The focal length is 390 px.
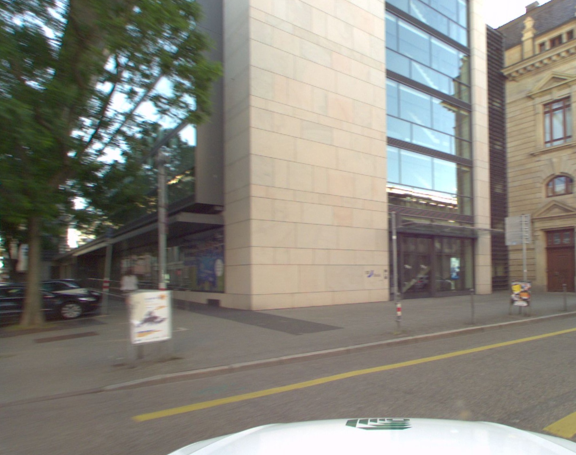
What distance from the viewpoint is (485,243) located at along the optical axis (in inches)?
853

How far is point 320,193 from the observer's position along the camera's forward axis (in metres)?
16.8

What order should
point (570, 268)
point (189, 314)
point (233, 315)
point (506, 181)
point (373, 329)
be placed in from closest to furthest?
point (373, 329), point (233, 315), point (189, 314), point (570, 268), point (506, 181)

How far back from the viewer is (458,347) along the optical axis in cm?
743

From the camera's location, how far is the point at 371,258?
58.0 ft

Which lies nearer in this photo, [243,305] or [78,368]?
[78,368]

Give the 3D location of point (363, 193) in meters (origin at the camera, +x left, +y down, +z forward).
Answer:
(-3.53, -1.53, 17.82)

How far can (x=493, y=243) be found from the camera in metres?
23.6

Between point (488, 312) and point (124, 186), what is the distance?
13067mm

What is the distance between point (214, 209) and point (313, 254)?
14.9 feet

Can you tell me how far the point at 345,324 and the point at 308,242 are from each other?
20.3ft

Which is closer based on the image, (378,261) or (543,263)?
(378,261)

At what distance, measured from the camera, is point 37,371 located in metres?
7.21

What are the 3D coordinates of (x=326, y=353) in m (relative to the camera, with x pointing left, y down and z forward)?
(-0.80, 2.54, 7.84)

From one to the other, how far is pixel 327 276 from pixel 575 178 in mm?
17137

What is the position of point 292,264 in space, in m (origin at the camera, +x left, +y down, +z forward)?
(-0.27, 1.49, 15.84)

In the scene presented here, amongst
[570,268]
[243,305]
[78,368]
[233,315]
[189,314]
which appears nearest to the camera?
[78,368]

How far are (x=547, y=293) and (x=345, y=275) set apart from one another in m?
12.7

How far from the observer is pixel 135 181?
15.5 m

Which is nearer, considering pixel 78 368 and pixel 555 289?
pixel 78 368

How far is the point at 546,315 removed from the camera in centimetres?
1178

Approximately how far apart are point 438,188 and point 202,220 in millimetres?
12269

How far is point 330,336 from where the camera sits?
29.3 ft
